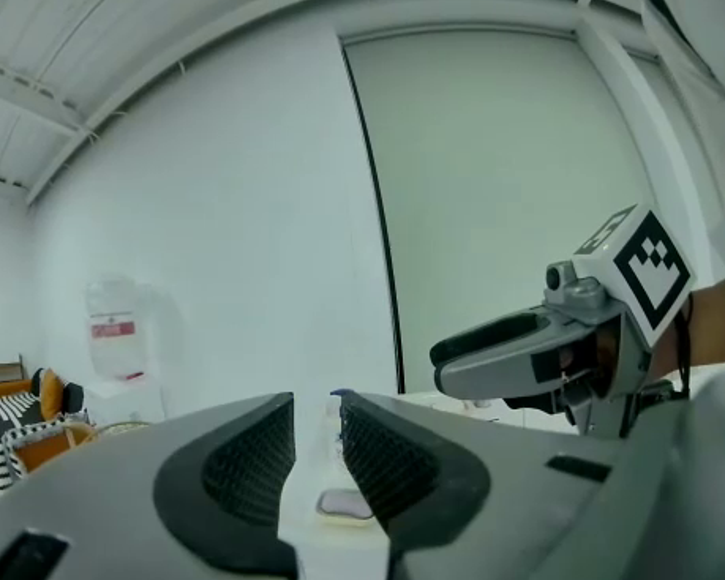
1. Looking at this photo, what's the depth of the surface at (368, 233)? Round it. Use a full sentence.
The depth of the surface at (368, 233) is 79 cm.
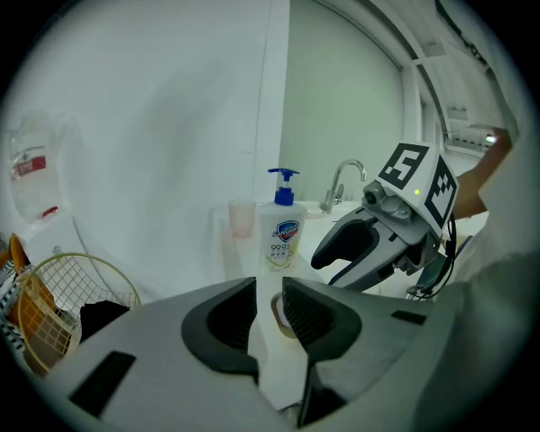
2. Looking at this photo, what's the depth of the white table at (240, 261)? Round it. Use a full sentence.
The depth of the white table at (240, 261) is 27 cm.
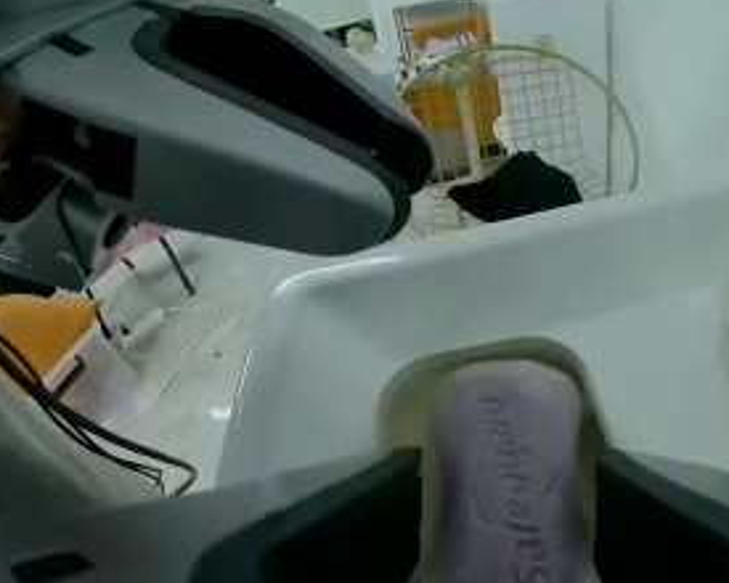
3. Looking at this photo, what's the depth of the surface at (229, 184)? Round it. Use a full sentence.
The depth of the surface at (229, 184) is 9 cm.
